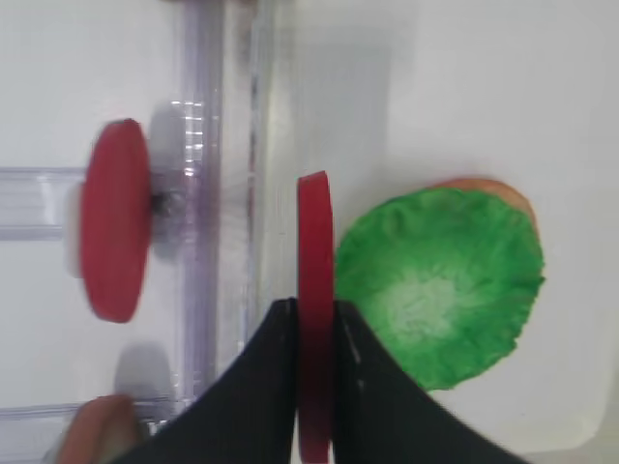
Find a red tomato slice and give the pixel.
(314, 290)
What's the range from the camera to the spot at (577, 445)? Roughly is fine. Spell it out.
Thirty-one centimetres.
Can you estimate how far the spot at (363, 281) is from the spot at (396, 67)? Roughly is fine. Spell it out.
Eleven centimetres.
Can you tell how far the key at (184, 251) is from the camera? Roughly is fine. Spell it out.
Not in frame.
